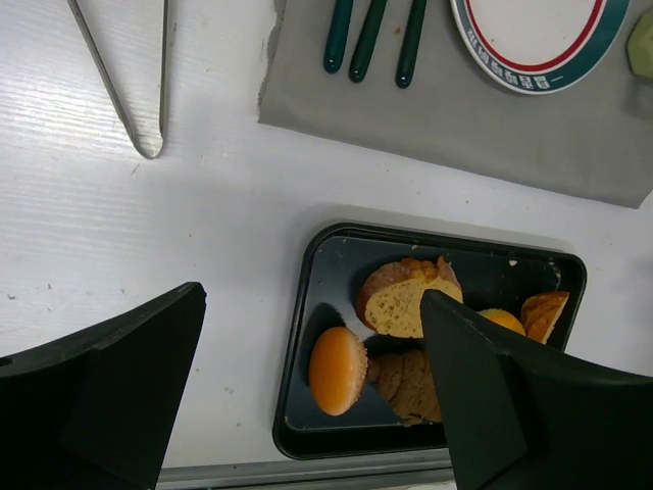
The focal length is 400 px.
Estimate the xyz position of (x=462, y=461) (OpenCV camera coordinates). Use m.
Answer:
(0.036, 0.056, 0.105)

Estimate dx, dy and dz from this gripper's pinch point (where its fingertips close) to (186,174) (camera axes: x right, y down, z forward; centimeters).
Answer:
(-10.3, -7.5, 16.2)

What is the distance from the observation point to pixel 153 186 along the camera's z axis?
30.6 centimetres

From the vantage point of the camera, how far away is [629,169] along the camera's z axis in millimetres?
446

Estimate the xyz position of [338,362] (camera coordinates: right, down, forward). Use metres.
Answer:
(0.010, 0.100, 0.352)

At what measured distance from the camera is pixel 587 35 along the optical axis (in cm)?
37.7

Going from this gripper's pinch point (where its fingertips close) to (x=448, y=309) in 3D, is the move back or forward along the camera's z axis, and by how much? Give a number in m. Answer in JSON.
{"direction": "back", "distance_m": 0.031}

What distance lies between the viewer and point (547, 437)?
6.4 cm

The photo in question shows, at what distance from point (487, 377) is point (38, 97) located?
32.1 centimetres

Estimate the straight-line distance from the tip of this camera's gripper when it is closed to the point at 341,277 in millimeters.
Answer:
229

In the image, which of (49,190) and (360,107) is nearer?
(49,190)

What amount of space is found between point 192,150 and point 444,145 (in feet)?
0.72

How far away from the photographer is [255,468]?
405 mm

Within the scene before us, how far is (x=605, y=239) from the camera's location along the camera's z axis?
48.2cm

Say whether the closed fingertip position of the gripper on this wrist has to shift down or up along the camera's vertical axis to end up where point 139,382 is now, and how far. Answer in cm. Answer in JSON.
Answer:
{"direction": "down", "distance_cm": 1.7}

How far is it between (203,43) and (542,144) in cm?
33.0

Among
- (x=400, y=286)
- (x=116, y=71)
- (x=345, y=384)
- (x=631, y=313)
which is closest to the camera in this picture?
(x=116, y=71)

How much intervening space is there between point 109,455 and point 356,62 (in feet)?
1.01

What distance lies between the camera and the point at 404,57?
33.0 centimetres

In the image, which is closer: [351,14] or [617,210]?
[351,14]

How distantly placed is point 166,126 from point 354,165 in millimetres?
156

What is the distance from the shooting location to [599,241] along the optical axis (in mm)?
480

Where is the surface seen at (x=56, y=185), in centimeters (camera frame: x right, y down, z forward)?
(-19.4, -4.6, 28.5)

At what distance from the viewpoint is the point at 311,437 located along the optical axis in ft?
1.34

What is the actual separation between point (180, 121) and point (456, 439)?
28.3cm

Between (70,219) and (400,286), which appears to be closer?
(70,219)

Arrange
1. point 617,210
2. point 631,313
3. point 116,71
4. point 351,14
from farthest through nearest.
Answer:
point 631,313, point 617,210, point 351,14, point 116,71
